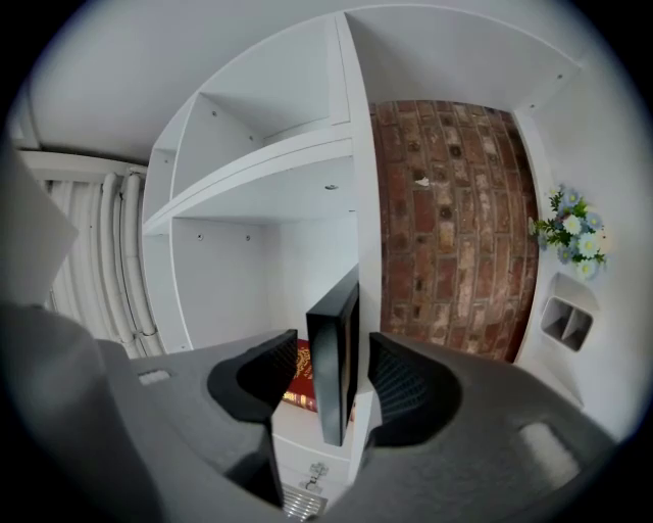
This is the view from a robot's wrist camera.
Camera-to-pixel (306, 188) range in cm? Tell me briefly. Approximately 17.3 centimetres.
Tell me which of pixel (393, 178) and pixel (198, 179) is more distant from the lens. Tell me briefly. The farther one is pixel (393, 178).
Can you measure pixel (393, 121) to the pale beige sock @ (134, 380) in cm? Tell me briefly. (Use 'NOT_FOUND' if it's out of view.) NOT_FOUND
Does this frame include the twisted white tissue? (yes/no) no
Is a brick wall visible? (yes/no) yes
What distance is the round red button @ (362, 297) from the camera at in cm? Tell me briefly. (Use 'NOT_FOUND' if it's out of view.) NOT_FOUND
